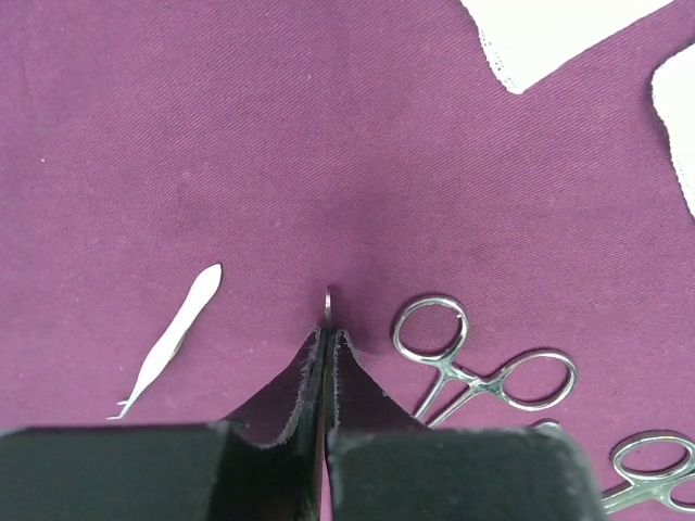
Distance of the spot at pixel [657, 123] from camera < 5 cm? No.
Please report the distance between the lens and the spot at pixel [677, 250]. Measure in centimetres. 11.2 cm.
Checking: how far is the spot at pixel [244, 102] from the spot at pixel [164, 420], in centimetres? 15.4 cm.
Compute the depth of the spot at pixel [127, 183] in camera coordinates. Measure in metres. 0.130 m.
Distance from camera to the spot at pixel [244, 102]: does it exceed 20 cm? No.
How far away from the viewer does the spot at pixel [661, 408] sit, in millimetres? 142 mm.
